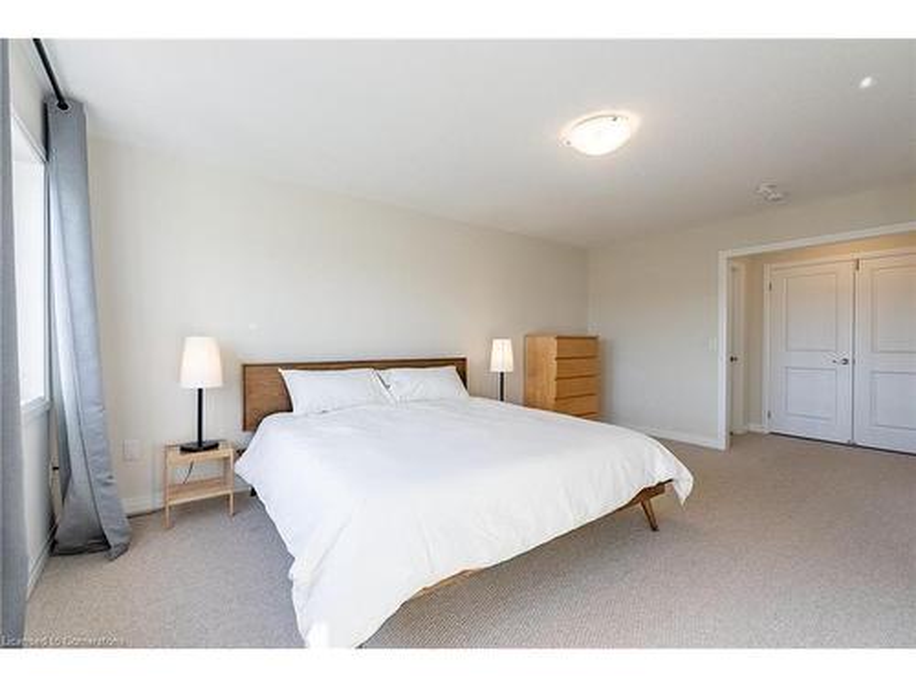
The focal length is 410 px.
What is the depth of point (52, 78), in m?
1.808
